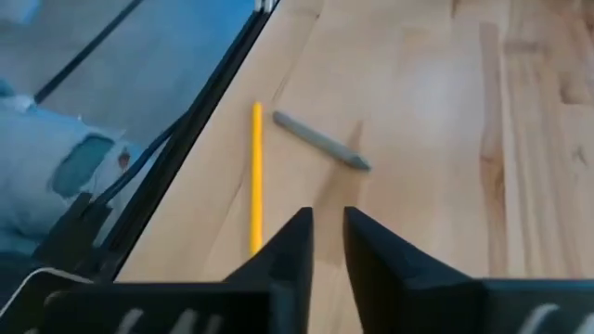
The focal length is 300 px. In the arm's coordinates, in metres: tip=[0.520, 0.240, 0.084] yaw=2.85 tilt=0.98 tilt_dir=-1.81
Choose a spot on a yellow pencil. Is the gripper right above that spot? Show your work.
Yellow pencil: pixel (257, 176)
Where the gripper would land: (331, 277)
Gap right in the image ≈ -0.048 m
Gap up in the image ≈ 0.068 m
Image right, in the arm's axes = (cos(yaw), sin(yaw)) = (cos(2.85), sin(2.85)) = (-0.958, 0.287)
Image up, in the arm's axes = (-sin(yaw), cos(yaw)) = (-0.287, -0.958)
Move = gap right * image right + gap up * image up = -0.048 * (-0.958, 0.287) + 0.068 * (-0.287, -0.958) = (0.026, -0.079) m
New position = tip + move = (0.520, 0.240) + (0.026, -0.079) = (0.546, 0.161) m
Length of the move = sqrt(0.026^2 + (-0.079)^2) = 0.083 m
Lined up (within 0.02 m)? 0.083 >= 0.02, so no
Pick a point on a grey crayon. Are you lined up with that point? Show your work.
Grey crayon: pixel (320, 142)
Where the gripper would land: (331, 277)
Gap right in the image ≈ -0.003 m
Gap up in the image ≈ 0.095 m
Image right, in the arm's axes = (cos(yaw), sin(yaw)) = (cos(2.85), sin(2.85)) = (-0.958, 0.287)
Image up, in the arm's axes = (-sin(yaw), cos(yaw)) = (-0.287, -0.958)
Move = gap right * image right + gap up * image up = -0.003 * (-0.958, 0.287) + 0.095 * (-0.287, -0.958) = (-0.024, -0.092) m
New position = tip + move = (0.520, 0.240) + (-0.024, -0.092) = (0.496, 0.148) m
Length of the move = sqrt((-0.024)^2 + (-0.092)^2) = 0.095 m
Lined up (within 0.02 m)? 0.095 >= 0.02, so no
